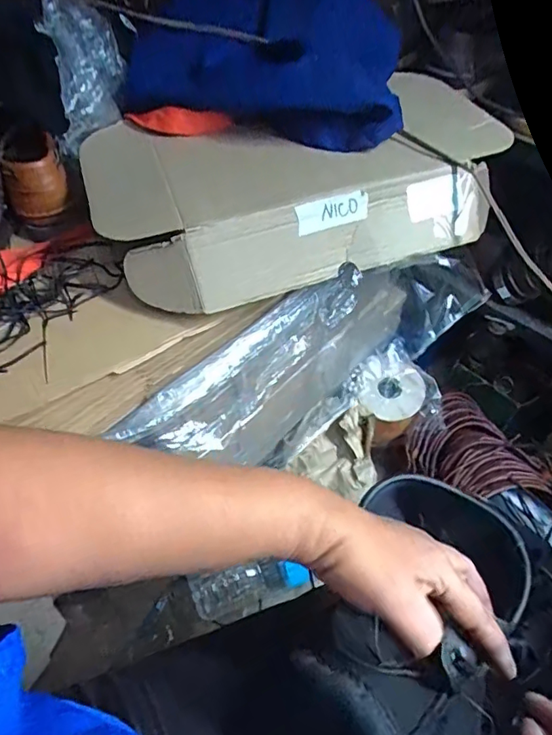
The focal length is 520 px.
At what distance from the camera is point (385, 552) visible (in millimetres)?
282

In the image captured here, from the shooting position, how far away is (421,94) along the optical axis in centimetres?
52.8

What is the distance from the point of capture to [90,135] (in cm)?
49.4

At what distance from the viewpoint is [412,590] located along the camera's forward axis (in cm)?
27.3

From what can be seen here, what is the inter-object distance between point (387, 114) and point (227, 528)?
0.359 m

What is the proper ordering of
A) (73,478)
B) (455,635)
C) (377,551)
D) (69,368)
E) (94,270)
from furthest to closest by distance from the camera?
(94,270)
(69,368)
(455,635)
(377,551)
(73,478)

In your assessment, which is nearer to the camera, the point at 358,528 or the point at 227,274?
the point at 358,528

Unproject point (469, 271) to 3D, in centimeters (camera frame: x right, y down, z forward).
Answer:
(23.4, -11.6, 62.4)

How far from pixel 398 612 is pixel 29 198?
45.1cm

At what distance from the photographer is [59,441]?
26.9 centimetres

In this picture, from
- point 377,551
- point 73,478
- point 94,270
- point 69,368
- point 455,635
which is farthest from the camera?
point 94,270

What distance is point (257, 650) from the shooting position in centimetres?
35.0

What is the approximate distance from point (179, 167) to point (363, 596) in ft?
1.264

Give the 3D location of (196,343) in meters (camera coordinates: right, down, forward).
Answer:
(-0.071, -0.021, 0.462)

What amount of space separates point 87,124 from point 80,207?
7.5 centimetres

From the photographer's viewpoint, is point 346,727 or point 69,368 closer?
point 346,727

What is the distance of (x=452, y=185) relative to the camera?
0.447m

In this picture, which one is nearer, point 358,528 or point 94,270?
point 358,528

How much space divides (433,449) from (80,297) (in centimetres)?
56.7

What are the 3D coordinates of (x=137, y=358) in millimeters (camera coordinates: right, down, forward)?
(-115, -8, 427)

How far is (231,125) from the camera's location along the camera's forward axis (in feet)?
1.556

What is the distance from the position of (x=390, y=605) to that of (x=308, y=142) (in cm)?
36.4

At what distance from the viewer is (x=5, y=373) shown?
40.9cm
